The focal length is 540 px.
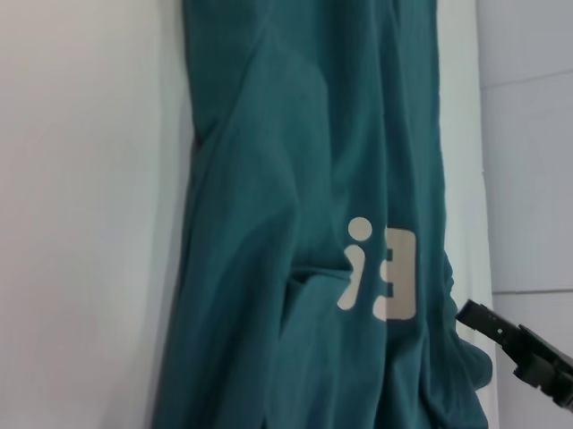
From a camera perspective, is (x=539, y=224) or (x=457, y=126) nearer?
(x=457, y=126)

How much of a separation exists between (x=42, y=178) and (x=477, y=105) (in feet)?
3.114

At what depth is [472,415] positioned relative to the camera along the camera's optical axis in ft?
1.452

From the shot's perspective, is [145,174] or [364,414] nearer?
[145,174]

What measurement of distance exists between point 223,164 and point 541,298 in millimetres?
851

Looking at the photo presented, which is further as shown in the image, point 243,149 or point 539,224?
point 539,224

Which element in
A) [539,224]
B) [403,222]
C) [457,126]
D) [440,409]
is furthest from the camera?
[539,224]

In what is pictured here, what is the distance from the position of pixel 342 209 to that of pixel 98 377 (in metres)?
0.179

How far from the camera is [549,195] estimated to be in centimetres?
93.3

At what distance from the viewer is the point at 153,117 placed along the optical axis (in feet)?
0.564

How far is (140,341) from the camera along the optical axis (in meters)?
0.158

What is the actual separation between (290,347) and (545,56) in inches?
38.60

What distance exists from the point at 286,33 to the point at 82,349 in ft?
0.581

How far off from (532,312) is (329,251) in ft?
2.456

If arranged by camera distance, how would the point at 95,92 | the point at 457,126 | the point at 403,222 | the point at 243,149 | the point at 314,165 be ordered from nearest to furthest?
1. the point at 95,92
2. the point at 243,149
3. the point at 314,165
4. the point at 403,222
5. the point at 457,126

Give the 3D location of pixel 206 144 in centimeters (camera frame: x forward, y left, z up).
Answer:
(18.3, 2.5, 2.5)

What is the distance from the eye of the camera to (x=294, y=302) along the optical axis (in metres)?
0.223

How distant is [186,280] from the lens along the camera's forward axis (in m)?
0.171

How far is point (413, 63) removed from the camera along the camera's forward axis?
501 mm

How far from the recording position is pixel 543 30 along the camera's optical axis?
40.11 inches

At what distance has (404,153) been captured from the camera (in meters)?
0.347

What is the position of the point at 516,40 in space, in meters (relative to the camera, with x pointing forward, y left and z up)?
(1.039, -0.444, 0.336)

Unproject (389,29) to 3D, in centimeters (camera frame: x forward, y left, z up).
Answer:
(38.9, -7.7, 13.5)
